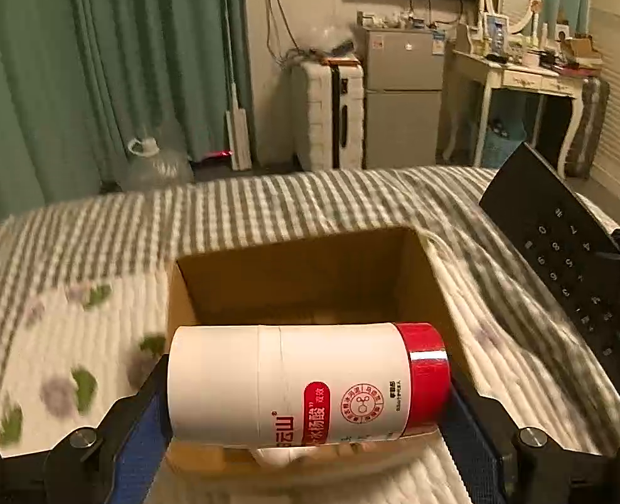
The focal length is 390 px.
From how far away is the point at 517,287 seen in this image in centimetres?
39.8

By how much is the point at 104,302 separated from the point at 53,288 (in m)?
0.09

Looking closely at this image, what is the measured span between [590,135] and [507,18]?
0.88m

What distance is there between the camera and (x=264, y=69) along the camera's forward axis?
6.313 ft

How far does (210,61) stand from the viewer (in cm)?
189.1

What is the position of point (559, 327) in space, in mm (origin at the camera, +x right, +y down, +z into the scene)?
(261, 78, 338)

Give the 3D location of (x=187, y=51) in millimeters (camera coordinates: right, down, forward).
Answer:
(-654, -1085, 1810)

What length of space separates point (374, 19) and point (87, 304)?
1806mm

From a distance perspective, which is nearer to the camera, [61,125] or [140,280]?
[140,280]

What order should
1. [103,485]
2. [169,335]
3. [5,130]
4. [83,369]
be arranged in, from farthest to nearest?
[5,130] → [83,369] → [169,335] → [103,485]

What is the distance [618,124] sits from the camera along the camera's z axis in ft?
5.63

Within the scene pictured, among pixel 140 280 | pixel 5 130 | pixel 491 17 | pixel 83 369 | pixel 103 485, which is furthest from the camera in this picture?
pixel 491 17

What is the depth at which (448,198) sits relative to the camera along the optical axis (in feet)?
1.77

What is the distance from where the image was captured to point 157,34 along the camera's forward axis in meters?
1.72

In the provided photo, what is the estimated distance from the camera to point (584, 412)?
0.28 m

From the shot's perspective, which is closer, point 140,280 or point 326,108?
point 140,280

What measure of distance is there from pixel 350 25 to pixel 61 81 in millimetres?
1461

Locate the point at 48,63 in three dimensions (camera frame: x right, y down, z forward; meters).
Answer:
(-1.175, -0.861, 1.296)

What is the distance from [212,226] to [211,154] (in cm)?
183.3

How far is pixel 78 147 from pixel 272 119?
1.08 metres

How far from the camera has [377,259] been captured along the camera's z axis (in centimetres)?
37.0

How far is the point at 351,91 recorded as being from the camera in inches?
64.63

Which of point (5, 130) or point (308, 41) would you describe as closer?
point (5, 130)
